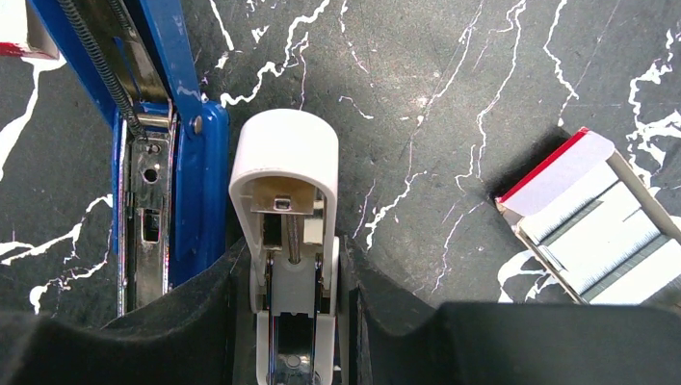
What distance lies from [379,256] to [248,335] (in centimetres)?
5.7

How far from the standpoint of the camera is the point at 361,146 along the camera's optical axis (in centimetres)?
14.6

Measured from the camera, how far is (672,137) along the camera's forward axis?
0.148 m

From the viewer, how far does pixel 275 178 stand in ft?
0.294

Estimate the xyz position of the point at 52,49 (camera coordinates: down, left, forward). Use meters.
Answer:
(-0.047, 0.095, 0.132)

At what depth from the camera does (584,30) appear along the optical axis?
0.458 feet

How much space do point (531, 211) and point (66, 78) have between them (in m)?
0.161

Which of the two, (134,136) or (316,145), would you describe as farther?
(134,136)

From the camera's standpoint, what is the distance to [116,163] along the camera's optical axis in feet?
0.384

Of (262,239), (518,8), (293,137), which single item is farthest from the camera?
(518,8)

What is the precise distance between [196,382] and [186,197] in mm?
67

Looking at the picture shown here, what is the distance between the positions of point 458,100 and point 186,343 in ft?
0.380

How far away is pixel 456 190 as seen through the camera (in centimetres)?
15.0

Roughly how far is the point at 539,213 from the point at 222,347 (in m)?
0.113

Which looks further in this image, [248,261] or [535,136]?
[535,136]

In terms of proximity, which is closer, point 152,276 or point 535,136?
point 152,276

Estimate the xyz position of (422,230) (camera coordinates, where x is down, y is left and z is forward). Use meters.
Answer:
(0.014, -0.029, 0.153)

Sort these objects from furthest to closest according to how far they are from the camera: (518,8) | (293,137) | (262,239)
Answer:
(518,8)
(262,239)
(293,137)

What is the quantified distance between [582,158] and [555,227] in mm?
27

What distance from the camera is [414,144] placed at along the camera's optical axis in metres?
0.146

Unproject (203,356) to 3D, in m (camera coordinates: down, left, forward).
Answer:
(0.029, 0.024, 0.073)

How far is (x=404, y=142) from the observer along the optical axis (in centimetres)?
14.6

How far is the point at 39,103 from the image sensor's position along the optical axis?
0.140 m
